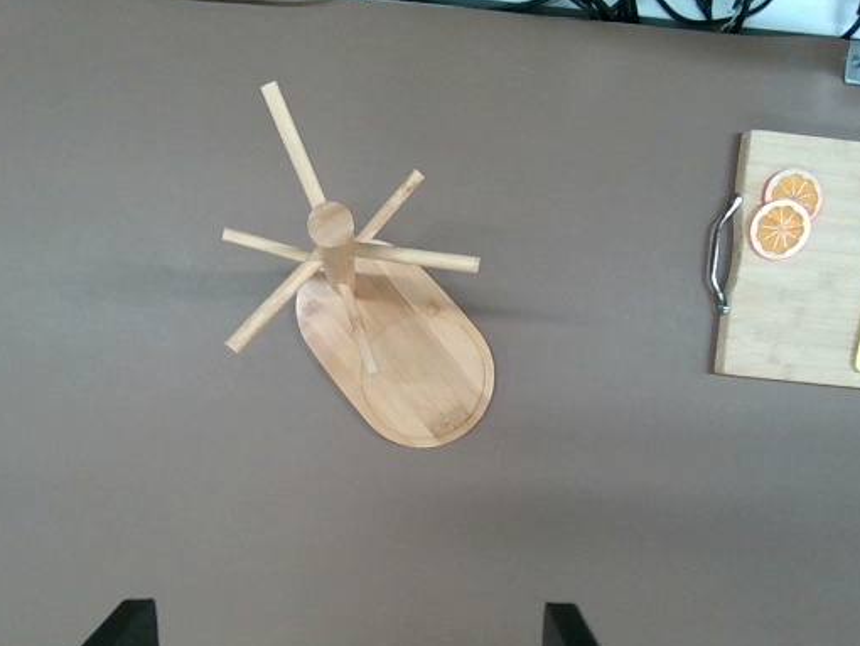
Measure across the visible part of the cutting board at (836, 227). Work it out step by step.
Physical size ~ 23.8 cm
Endpoints: (819, 384), (846, 141)
Size in the image = sqrt((846 - 819)**2 + (384 - 141)**2) = 244 px
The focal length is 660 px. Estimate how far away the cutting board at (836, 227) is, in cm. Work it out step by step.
Depth = focal length * physical size / size in the image = 660 * 23.8 / 244 = 64.4 cm
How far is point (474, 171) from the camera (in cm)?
63.2
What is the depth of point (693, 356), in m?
0.65
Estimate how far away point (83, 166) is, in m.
0.61
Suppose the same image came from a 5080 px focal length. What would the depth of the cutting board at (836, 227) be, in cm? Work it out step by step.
Depth = focal length * physical size / size in the image = 5080 * 23.8 / 244 = 495.5 cm
